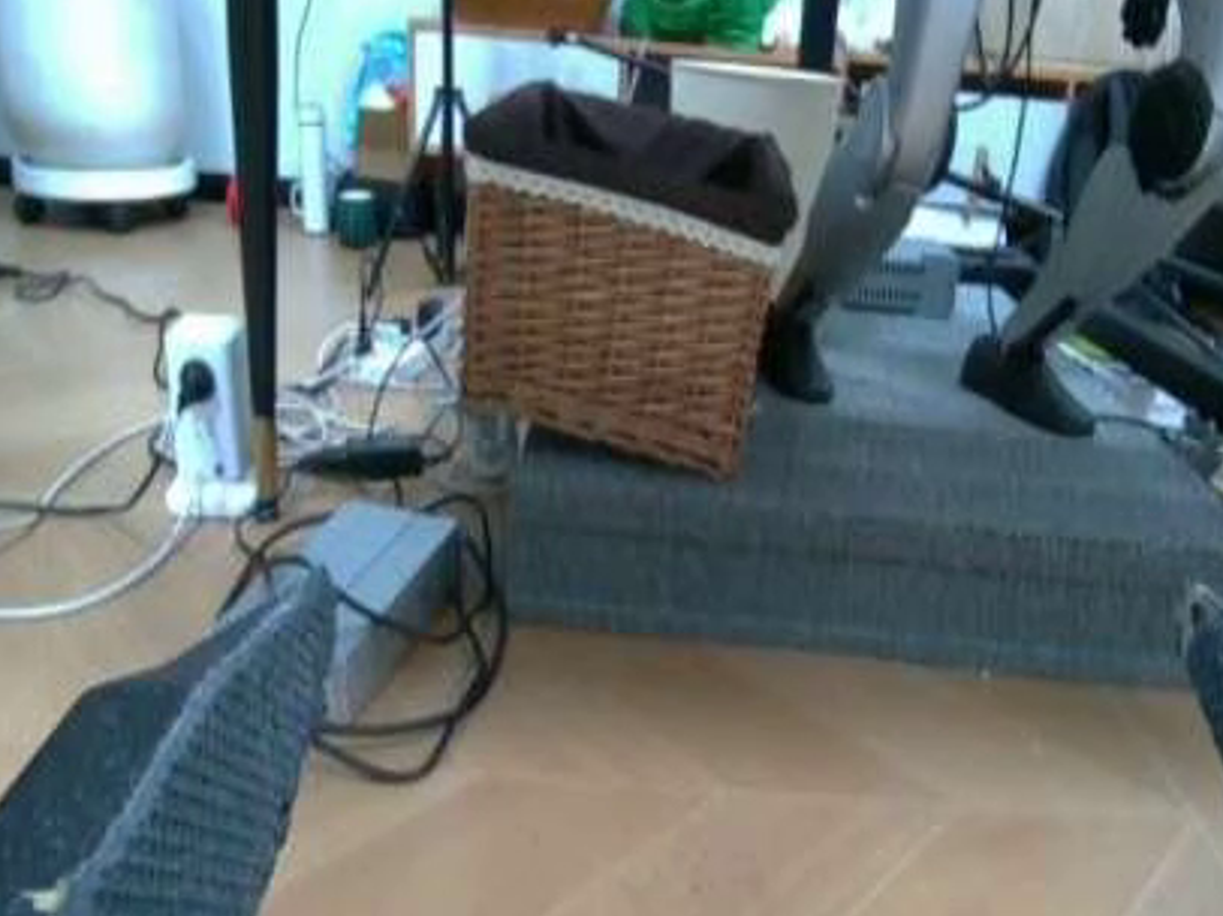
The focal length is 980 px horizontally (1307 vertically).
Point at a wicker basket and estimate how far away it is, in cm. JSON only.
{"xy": [616, 311], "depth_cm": 94.5}
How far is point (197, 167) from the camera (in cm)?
253.6
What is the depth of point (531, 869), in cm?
71.6
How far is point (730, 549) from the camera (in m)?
0.957
